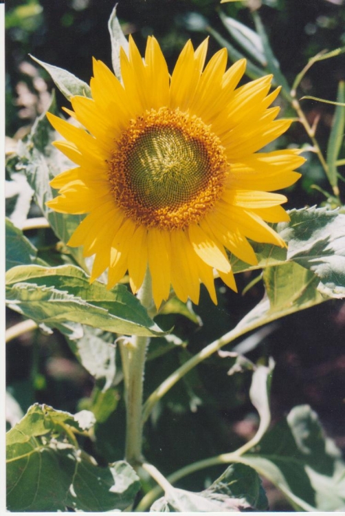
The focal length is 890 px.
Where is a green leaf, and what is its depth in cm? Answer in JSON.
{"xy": [41, 176], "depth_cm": 62.1}
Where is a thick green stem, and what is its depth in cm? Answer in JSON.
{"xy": [136, 380], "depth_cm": 62.4}
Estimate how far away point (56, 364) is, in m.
0.766
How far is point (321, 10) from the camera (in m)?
0.699
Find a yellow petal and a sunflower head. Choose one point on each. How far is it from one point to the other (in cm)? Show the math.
Yellow petal: pixel (159, 263), depth ~ 56.9 cm
Sunflower head: pixel (173, 169), depth ~ 56.8 cm
Offset in the image plane ~ 6.1 cm
Depth offset = 56.9 - 56.8 = 0.1 cm
Total distance = sqrt(offset in the image plane**2 + depth offset**2) = sqrt(6.1**2 + 0.1**2) = 6.1 cm
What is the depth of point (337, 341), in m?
0.724
